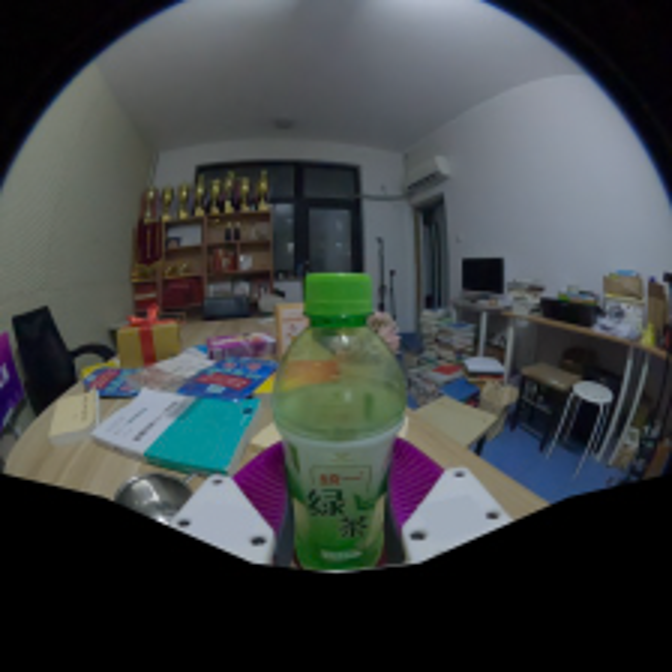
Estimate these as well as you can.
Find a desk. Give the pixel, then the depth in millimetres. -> x=559, y=325, 1094 millimeters
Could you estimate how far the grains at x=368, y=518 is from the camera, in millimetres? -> Not visible
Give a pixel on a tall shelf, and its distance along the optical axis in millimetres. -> x=211, y=247, 2669 millimeters
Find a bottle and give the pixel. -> x=340, y=421
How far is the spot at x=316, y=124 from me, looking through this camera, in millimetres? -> 2467 millimeters
